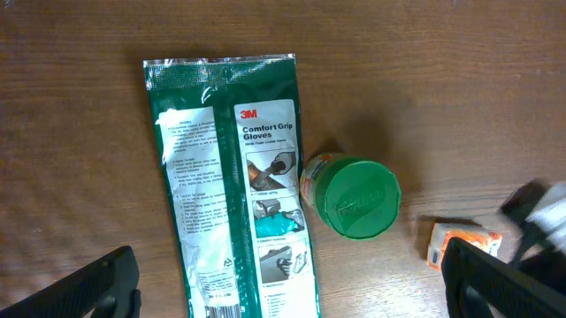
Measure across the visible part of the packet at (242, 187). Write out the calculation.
Physical span: about 12.4 cm
Edge pixels: (168, 195), (297, 182)
Apparent span = sqrt((297 - 168)^2 + (195 - 182)^2) = 130 px
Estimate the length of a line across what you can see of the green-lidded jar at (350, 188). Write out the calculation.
Physical span: about 6.2 cm
Edge pixels: (339, 233), (359, 157)
Apparent span = sqrt((359 - 339)^2 + (233 - 157)^2) = 79 px
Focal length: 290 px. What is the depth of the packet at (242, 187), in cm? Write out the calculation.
Distance from the camera = focal length * physical span / apparent span = 290 * 12.4 / 130 = 27.7 cm
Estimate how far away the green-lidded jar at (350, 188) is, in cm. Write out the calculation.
Distance from the camera = focal length * physical span / apparent span = 290 * 6.2 / 79 = 22.8 cm
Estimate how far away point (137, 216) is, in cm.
28.0
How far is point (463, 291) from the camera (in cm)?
7.8
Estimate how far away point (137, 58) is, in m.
0.266
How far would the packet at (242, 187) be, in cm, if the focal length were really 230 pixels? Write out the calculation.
Distance from the camera = focal length * physical span / apparent span = 230 * 12.4 / 130 = 21.9 cm
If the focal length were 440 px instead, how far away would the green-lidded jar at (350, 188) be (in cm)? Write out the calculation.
Distance from the camera = focal length * physical span / apparent span = 440 * 6.2 / 79 = 34.5 cm
